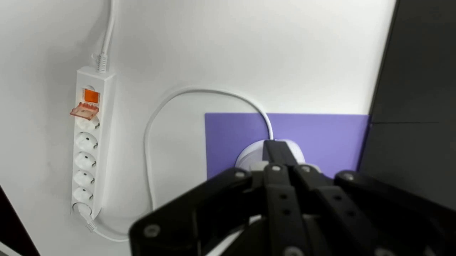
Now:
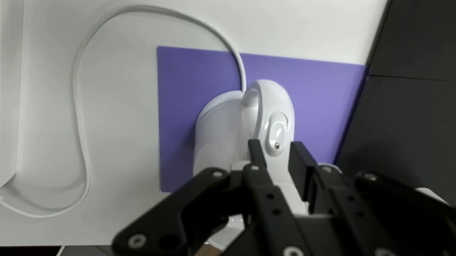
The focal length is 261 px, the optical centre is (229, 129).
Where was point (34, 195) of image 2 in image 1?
[114, 223]
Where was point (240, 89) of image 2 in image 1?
[268, 138]
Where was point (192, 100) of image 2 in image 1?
[232, 148]
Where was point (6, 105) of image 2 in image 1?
[101, 162]
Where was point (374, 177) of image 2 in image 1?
on the gripper
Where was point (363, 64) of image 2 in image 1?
[366, 114]
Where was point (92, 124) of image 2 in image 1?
[157, 170]
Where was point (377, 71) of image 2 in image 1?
[378, 119]
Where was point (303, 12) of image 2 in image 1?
[313, 81]
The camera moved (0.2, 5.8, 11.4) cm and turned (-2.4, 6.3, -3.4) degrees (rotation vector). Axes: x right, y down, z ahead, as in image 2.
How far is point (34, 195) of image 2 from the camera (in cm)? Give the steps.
Same point in image 1: (114, 223)
Lens distortion: small
Corrected for the turn = (114, 223) rotated by (2.4, -6.3, 3.4) degrees = (74, 208)
Disparity in x = 74 - 34 = 40 px
Pixels from centre = 74 - 229 = -155 px
Depth = (focal length * move right - pixels from centre * move ahead) / disparity = (261 * 0.2 - (-155) * 11.4) / 40 = (52.2 - (-1767)) / 40 = 1819.2 / 40 = 45.5 cm
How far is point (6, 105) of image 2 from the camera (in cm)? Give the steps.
Same point in image 1: (101, 162)
Lens distortion: small
Corrected for the turn = (101, 162) rotated by (2.4, -6.3, 3.4) degrees = (62, 144)
Disparity in x = 62 - 6 = 56 px
Pixels from centre = 62 - 229 = -167 px
Depth = (focal length * move right - pixels from centre * move ahead) / disparity = (261 * 0.2 - (-167) * 11.4) / 56 = (52.2 - (-1903.8)) / 56 = 1956 / 56 = 34.9 cm
